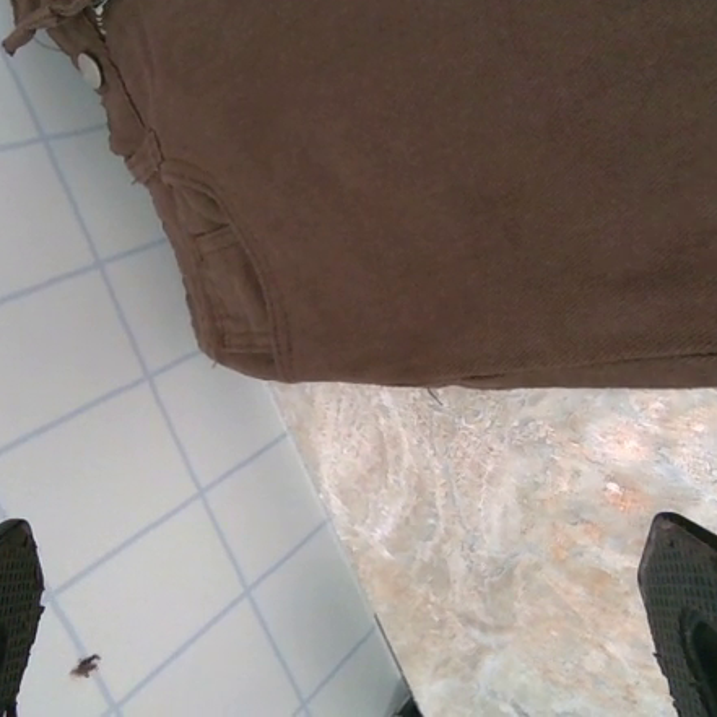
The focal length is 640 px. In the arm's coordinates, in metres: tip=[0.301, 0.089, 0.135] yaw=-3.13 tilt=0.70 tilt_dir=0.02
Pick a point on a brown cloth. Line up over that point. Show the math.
Brown cloth: at (434, 160)
Where the gripper would land: (627, 285)
Gap right in the picture: about -0.068 m
Gap up in the picture: about 0.027 m
Picture right, in the arm's axes = (cos(yaw), sin(yaw)) = (cos(-3.13), sin(-3.13)) = (-1.000, -0.012)
Picture up, in the arm's axes = (-sin(yaw), cos(yaw)) = (0.012, -1.000)
Move = gap right * picture right + gap up * picture up = -0.068 * (-1.000, -0.012) + 0.027 * (0.012, -1.000) = (0.068, -0.026) m
New position = tip + move = (0.301, 0.089) + (0.068, -0.026) = (0.369, 0.063) m
Distance to move = sqrt(0.068^2 + (-0.026)^2) = 0.073 m
Lined up to begin with (within 0.02 m)? 0.073 >= 0.02, so no
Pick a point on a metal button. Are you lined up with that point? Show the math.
Metal button: at (88, 65)
Where the gripper would land: (627, 285)
Gap right in the picture: about -0.252 m
Gap up in the picture: about 0.052 m
Picture right, in the arm's axes = (cos(yaw), sin(yaw)) = (cos(-3.13), sin(-3.13)) = (-1.000, -0.012)
Picture up, in the arm's axes = (-sin(yaw), cos(yaw)) = (0.012, -1.000)
Move = gap right * picture right + gap up * picture up = -0.252 * (-1.000, -0.012) + 0.052 * (0.012, -1.000) = (0.253, -0.049) m
New position = tip + move = (0.301, 0.089) + (0.253, -0.049) = (0.554, 0.040) m
Distance to move = sqrt(0.253^2 + (-0.049)^2) = 0.258 m
Lined up (within 0.02 m)? 0.258 >= 0.02, so no
